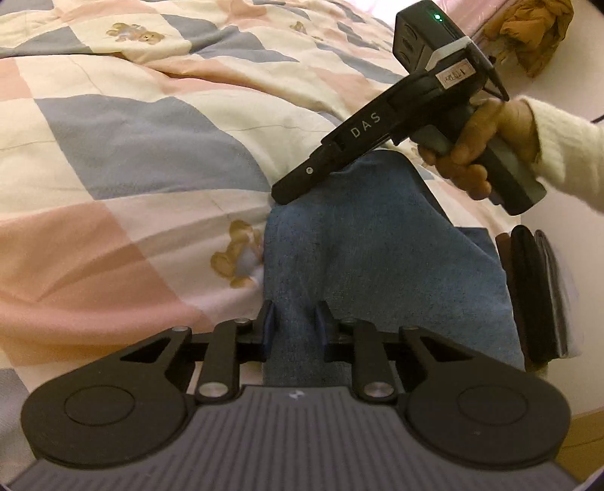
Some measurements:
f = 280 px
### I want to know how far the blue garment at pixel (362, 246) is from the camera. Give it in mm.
about 186 mm

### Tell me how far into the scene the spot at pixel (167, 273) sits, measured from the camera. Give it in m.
about 0.149 m

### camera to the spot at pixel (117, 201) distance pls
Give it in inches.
about 6.0 in

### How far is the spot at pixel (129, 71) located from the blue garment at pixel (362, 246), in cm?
about 27.6 cm

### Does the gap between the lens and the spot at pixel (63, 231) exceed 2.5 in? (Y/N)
Y

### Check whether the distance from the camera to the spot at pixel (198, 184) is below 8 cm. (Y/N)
N

